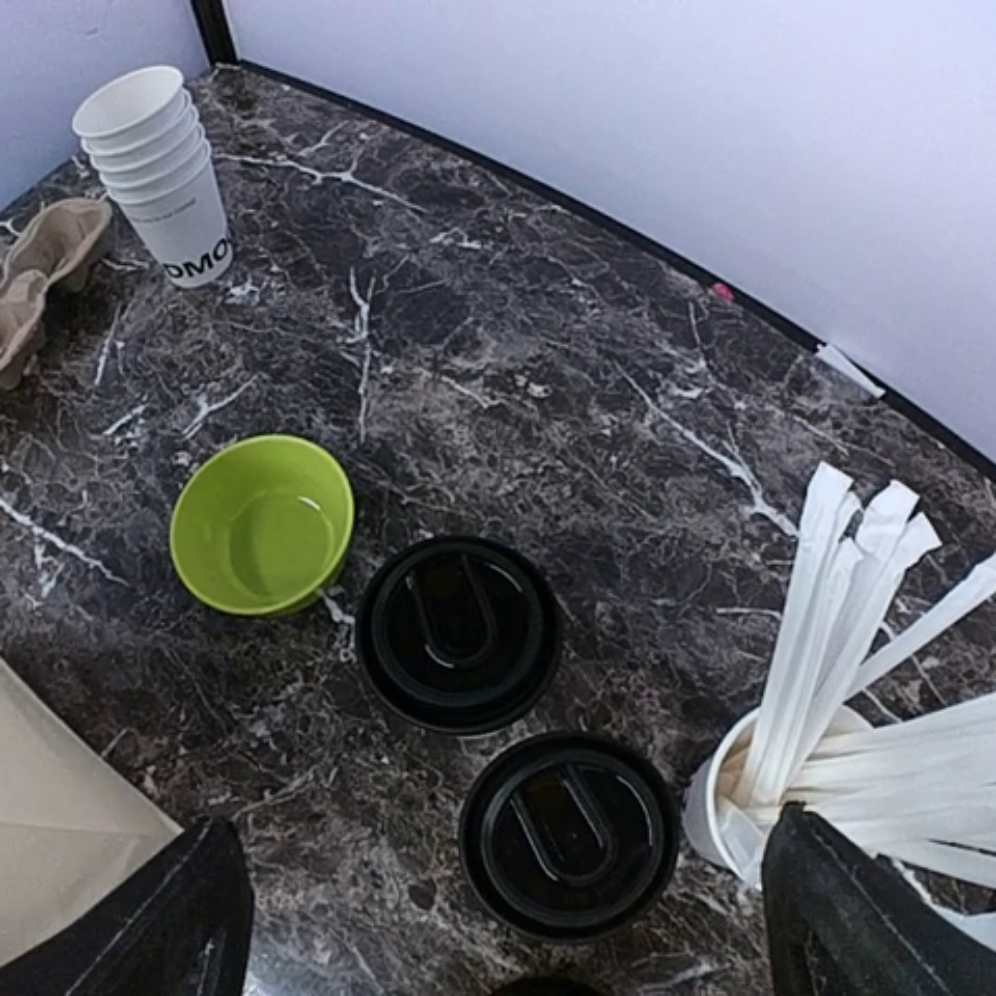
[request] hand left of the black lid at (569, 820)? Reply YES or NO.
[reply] YES
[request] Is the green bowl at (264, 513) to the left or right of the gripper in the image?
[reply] Left
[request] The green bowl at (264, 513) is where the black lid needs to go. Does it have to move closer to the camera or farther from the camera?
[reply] Farther
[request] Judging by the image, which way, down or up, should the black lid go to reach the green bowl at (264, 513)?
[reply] Up
